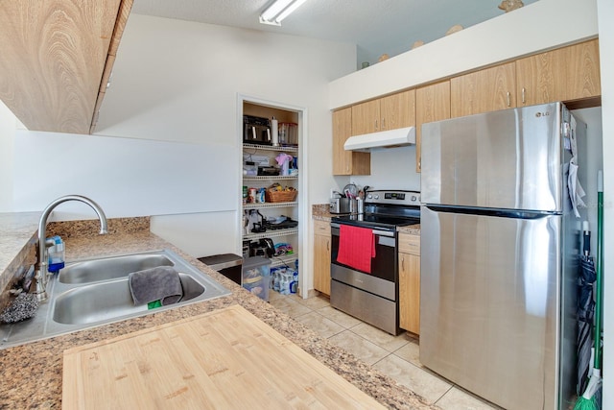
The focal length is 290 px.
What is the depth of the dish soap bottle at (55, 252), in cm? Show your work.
Edge pixels: (54, 235), (56, 272)
Real size ≈ 15.8 cm
Size in the image = √((56 - 54)² + (272 - 235)²) = 37 px
Depth = focal length × real size / size in the image = 290 × 15.8 / 37 = 123.8 cm
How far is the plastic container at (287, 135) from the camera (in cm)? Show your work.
Edge pixels: (288, 122), (288, 145)
Real size ≈ 27.7 cm
Size in the image = 145 - 122 = 23 px
Depth = focal length × real size / size in the image = 290 × 27.7 / 23 = 349.3 cm
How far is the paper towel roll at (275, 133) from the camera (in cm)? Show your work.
Edge pixels: (274, 117), (275, 146)
Real size ≈ 31.7 cm
Size in the image = √((275 - 274)² + (146 - 117)²) = 29 px
Depth = focal length × real size / size in the image = 290 × 31.7 / 29 = 317.0 cm
